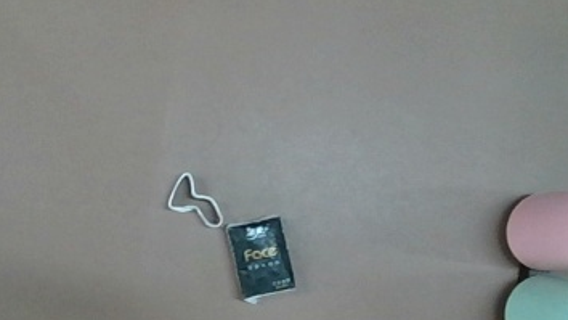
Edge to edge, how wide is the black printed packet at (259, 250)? That'd be about 5.1 cm.
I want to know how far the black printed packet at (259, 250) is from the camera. It's roughly 60.6 cm from the lens.
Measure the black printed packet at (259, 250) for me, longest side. Around 7.4 cm long.
